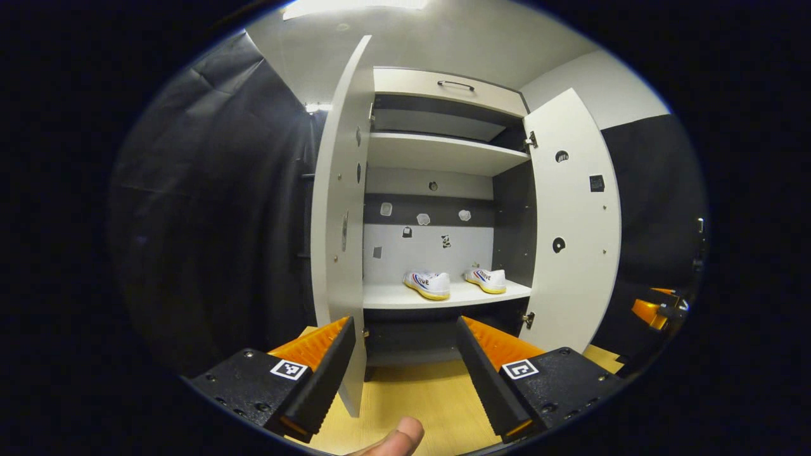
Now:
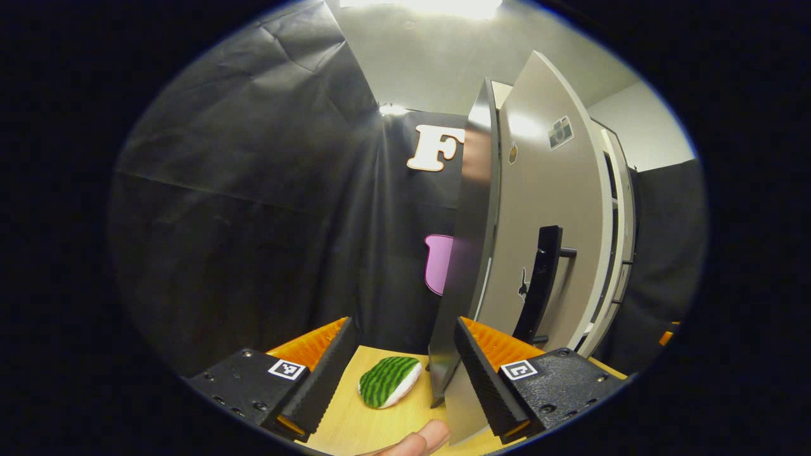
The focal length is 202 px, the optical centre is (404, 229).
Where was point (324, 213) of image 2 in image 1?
[252, 204]
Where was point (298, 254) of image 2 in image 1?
[232, 239]
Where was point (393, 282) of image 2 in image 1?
hidden
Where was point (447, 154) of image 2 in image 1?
hidden
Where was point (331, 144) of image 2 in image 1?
[253, 147]
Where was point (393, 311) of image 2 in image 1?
hidden
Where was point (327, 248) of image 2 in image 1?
[262, 236]
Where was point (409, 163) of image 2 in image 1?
hidden
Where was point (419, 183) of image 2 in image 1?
hidden
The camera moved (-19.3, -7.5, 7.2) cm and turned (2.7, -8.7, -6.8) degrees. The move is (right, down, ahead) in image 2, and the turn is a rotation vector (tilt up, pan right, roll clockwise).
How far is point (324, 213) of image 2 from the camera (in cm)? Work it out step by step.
In image 1: (252, 204)
Lens distortion: too large to triangulate
Estimated depth ≈ 58.3 cm
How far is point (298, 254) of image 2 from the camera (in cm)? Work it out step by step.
In image 1: (232, 239)
Lens distortion: too large to triangulate
Estimated depth ≈ 47.0 cm
